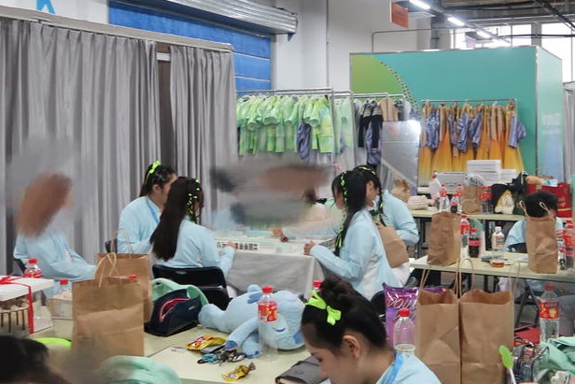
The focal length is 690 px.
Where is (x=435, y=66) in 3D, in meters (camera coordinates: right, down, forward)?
(2.15, -1.81, 9.68)

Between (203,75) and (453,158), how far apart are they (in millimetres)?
3941

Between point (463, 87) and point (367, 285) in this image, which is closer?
point (367, 285)

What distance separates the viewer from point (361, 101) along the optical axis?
29.3ft

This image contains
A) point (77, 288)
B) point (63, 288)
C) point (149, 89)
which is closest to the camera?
point (77, 288)

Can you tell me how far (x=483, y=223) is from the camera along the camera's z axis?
6547 mm

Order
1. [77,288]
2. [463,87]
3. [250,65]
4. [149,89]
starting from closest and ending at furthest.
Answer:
1. [77,288]
2. [149,89]
3. [463,87]
4. [250,65]

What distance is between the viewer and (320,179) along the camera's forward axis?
4145mm

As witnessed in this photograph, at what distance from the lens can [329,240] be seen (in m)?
5.01

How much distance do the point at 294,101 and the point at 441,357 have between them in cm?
612

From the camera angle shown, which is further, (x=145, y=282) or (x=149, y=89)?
(x=149, y=89)

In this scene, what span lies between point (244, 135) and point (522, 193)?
11.4 feet

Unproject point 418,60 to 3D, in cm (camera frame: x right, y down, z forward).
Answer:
(192, -192, 979)

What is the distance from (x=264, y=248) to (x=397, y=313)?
224 cm

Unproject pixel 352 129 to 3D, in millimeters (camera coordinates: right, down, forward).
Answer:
(812, -776, 8443)

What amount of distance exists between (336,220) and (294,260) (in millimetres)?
514

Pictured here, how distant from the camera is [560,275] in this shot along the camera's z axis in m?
4.14

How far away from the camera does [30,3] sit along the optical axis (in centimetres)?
721

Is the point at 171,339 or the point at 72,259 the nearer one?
the point at 171,339

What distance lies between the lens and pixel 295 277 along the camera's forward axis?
468cm

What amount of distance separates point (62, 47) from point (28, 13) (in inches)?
15.3

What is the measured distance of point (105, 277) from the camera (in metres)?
3.02

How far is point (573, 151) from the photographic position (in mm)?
12724
